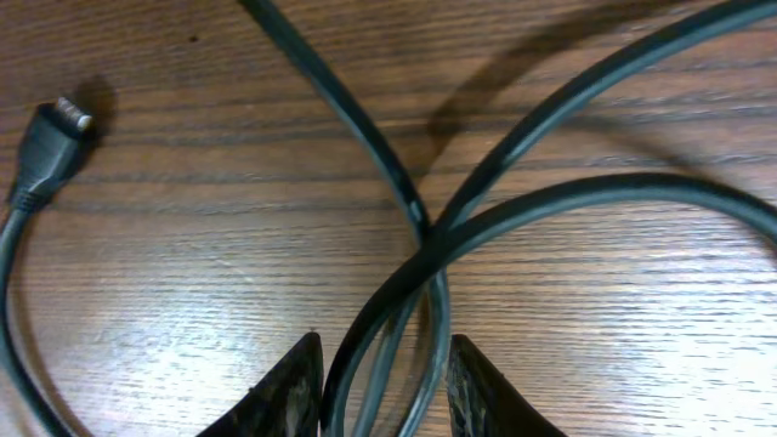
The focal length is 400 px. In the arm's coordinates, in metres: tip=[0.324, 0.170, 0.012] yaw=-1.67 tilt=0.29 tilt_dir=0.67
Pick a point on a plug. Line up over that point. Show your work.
Plug: pixel (55, 145)
Spot straight below the gripper: (399, 321)
Gap right in the image: about -0.105 m
Gap up in the image: about 0.050 m
Image right, in the arm's axes = (cos(yaw), sin(yaw)) = (cos(-1.67), sin(-1.67)) = (-0.099, -0.995)
Image up, in the arm's axes = (-sin(yaw), cos(yaw)) = (0.995, -0.099)
Move = gap right * image right + gap up * image up = -0.105 * (-0.099, -0.995) + 0.050 * (0.995, -0.099) = (0.060, 0.100) m
New position = tip + move = (0.324, 0.170) + (0.060, 0.100) = (0.384, 0.270) m
Length of the move = sqrt(0.060^2 + 0.100^2) = 0.117 m
Already lined up (within 0.02 m)? 0.117 >= 0.02, so no
